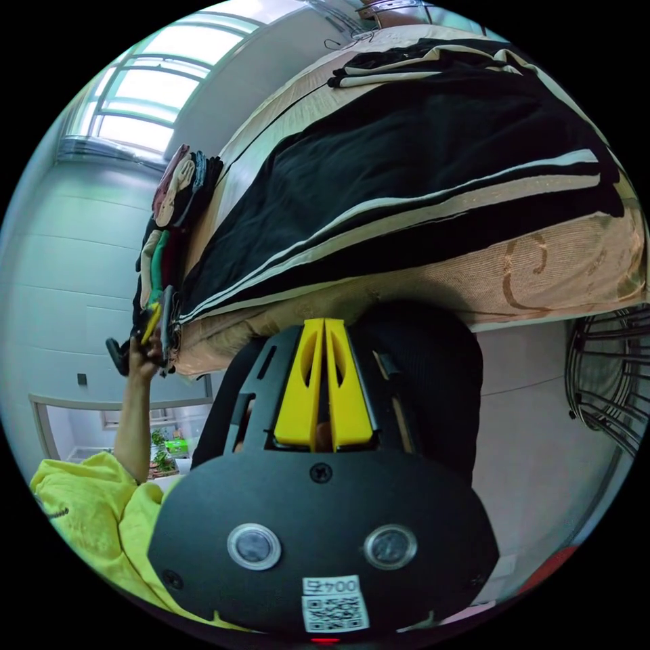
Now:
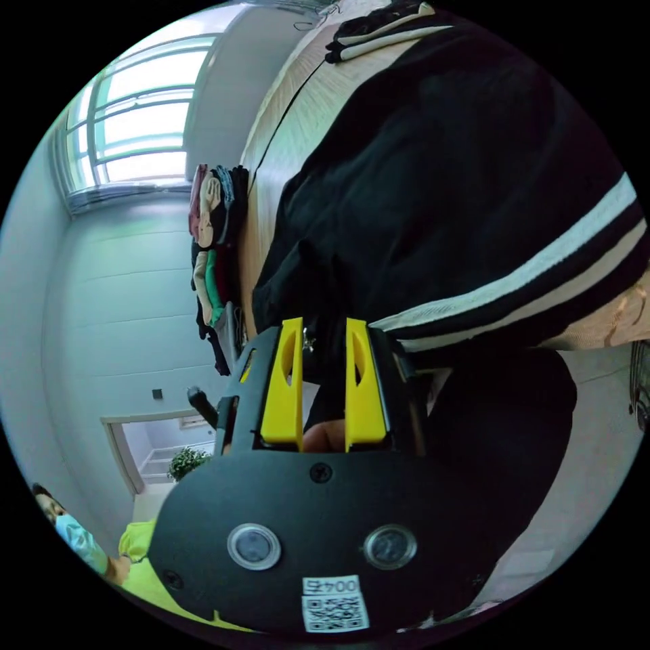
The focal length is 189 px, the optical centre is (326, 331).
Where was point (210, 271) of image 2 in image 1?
[158, 251]
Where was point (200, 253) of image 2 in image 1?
[154, 231]
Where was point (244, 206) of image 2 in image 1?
[209, 195]
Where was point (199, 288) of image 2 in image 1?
[143, 267]
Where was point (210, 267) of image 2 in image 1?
[160, 247]
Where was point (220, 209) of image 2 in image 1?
[187, 191]
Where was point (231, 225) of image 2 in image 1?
[192, 210]
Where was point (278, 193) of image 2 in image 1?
[244, 187]
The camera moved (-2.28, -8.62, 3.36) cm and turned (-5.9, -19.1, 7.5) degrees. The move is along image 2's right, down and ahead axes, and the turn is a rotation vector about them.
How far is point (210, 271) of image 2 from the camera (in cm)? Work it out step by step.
In image 1: (158, 251)
Lens distortion: too large to triangulate
Depth by eye ≈ 103.6 cm
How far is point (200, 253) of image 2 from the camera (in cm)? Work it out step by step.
In image 1: (154, 231)
Lens distortion: too large to triangulate
Depth by eye ≈ 103.7 cm
